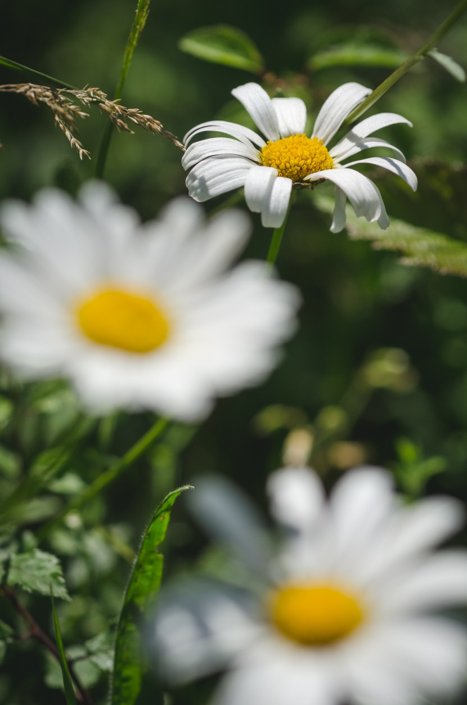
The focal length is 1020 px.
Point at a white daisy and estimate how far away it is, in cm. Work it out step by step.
Pixel: (292, 155)
Edge pixels: (184, 155), (404, 157)
Span in pixels = sqrt((404 - 184)^2 + (157 - 155)^2) = 220 px
Actual span ≈ 4.0 cm
Depth = focal length * actual span / span in pixels = 1020 * 4.0 / 220 = 18.5 cm
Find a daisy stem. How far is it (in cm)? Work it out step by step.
Pixel: (108, 476)
Edge pixels: (37, 539), (167, 421)
Span in pixels = sqrt((167 - 37)^2 + (539 - 421)^2) = 176 px
Actual span ≈ 3.3 cm
Depth = focal length * actual span / span in pixels = 1020 * 3.3 / 176 = 19.1 cm
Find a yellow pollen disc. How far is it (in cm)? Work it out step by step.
Pixel: (122, 320)
Edge pixels: (77, 309), (168, 333)
Span in pixels = sqrt((168 - 77)^2 + (333 - 309)^2) = 94 px
Actual span ≈ 1.7 cm
Depth = focal length * actual span / span in pixels = 1020 * 1.7 / 94 = 18.4 cm
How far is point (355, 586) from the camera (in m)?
0.202
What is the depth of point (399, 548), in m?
0.204
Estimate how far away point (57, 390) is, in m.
0.211
